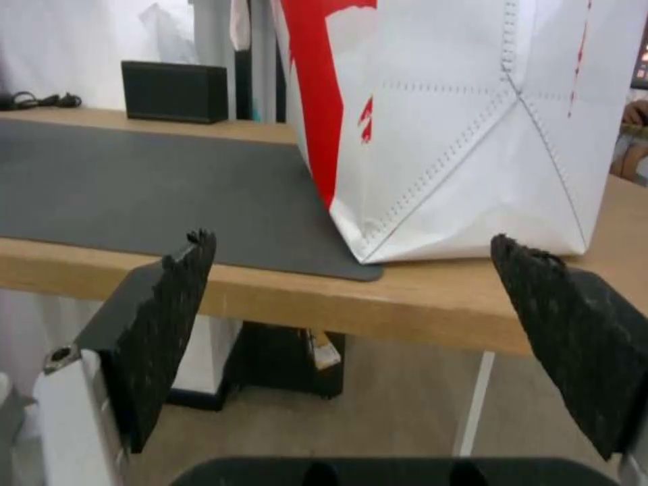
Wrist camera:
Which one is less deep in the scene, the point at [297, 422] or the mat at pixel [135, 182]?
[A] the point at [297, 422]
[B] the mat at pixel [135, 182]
[B]
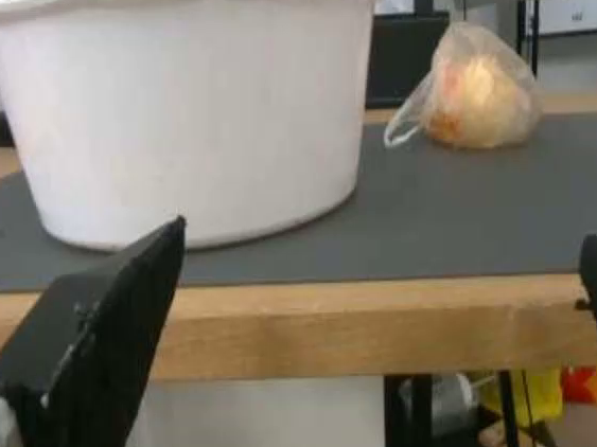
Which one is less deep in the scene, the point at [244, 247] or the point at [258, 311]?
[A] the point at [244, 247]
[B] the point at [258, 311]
[B]
